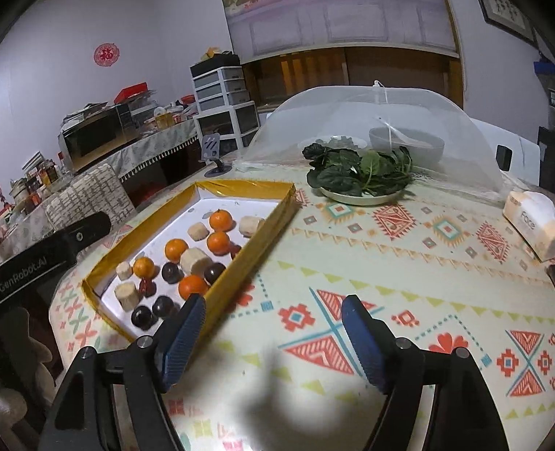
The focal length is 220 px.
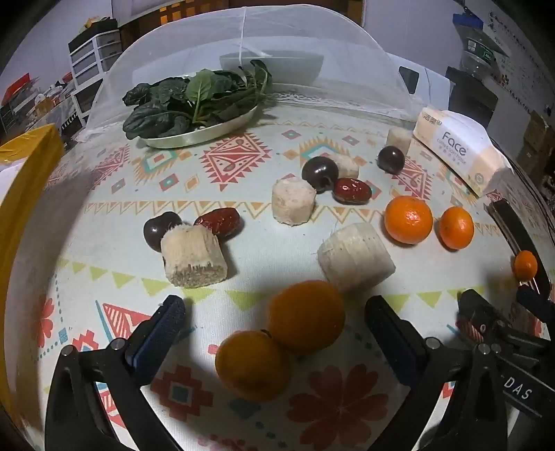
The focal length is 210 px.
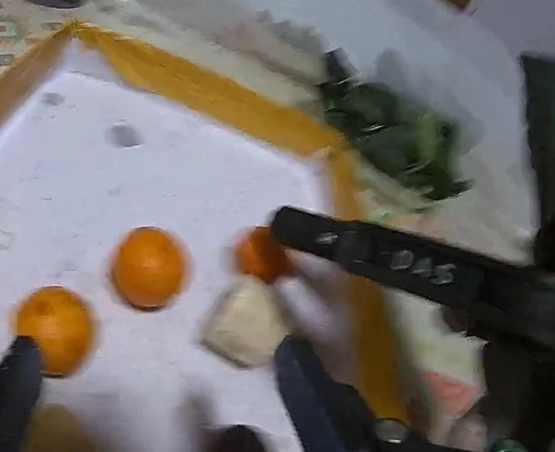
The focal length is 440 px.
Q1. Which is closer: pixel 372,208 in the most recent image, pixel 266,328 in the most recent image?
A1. pixel 266,328 in the most recent image

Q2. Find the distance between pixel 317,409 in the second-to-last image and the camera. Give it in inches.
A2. 3.1

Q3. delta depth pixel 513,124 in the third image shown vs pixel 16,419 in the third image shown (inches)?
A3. 19.5

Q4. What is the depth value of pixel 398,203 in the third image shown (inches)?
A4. 16.6

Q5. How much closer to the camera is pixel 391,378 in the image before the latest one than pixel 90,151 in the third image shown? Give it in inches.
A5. 6.2

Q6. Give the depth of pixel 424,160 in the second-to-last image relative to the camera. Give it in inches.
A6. 8.4

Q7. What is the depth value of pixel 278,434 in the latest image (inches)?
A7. 7.4

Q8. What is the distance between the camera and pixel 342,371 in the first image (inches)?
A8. 6.1

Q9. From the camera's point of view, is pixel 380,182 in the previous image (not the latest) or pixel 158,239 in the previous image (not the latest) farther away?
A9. pixel 380,182 in the previous image (not the latest)

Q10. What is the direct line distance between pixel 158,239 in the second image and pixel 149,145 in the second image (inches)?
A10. 6.4

